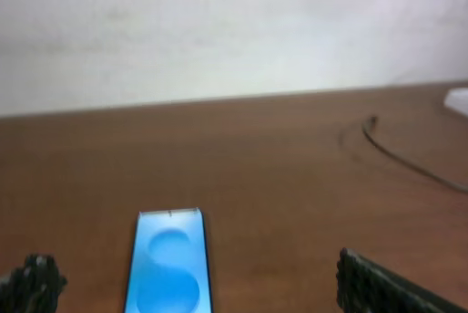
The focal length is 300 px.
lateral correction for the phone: left
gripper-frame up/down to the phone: 14.6 centimeters down
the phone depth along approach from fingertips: 12.4 centimeters
